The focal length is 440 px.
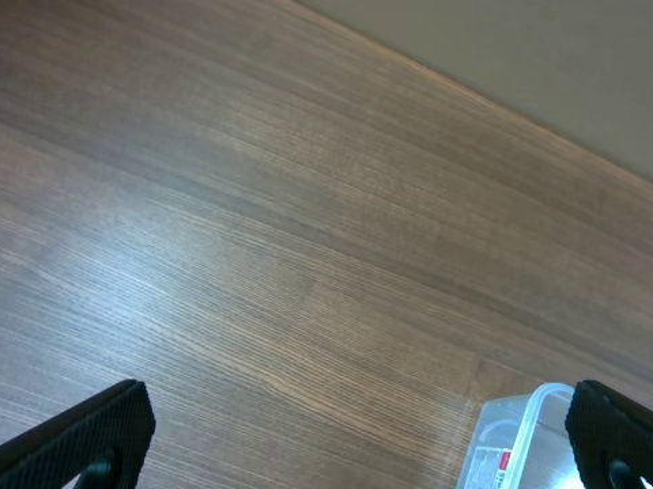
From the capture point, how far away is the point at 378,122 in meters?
0.46

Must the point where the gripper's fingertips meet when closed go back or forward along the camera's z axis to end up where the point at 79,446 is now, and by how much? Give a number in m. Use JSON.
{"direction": "back", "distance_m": 0.020}

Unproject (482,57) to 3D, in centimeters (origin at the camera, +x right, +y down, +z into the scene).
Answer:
(16.5, -19.9, 45.5)

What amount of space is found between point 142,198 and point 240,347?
0.15m

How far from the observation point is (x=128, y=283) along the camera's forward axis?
370 millimetres

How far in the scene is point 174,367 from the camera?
0.35 m

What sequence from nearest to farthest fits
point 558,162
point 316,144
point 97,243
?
point 97,243 → point 316,144 → point 558,162

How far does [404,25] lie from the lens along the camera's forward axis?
46.3 centimetres

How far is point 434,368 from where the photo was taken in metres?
0.38

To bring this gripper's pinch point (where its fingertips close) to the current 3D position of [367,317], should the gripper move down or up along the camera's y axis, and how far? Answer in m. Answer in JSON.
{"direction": "down", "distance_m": 0.029}

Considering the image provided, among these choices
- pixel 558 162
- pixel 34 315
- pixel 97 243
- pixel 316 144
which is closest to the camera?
pixel 34 315

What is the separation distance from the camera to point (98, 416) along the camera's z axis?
8.0 cm

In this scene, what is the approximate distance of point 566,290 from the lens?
0.42 m

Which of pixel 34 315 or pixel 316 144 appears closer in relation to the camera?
pixel 34 315

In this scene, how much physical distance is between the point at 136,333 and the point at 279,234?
0.14m

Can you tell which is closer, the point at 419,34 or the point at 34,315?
the point at 34,315

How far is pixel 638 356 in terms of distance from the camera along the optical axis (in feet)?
1.33

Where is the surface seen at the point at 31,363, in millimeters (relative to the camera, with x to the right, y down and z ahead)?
(-216, 88, 342)

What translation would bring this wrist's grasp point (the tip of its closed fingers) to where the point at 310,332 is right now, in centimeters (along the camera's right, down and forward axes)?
(-2.0, 4.0, 28.0)

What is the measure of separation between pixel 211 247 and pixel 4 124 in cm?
20.9

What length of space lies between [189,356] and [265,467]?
0.10 meters

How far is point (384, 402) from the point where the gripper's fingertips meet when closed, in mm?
287

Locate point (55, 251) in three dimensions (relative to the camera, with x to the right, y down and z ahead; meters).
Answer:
(-0.217, 0.006, 0.371)

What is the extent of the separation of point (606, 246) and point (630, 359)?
0.384 feet

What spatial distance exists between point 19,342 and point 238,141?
0.782 feet

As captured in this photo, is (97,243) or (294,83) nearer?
(97,243)

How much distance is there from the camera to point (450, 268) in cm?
41.1
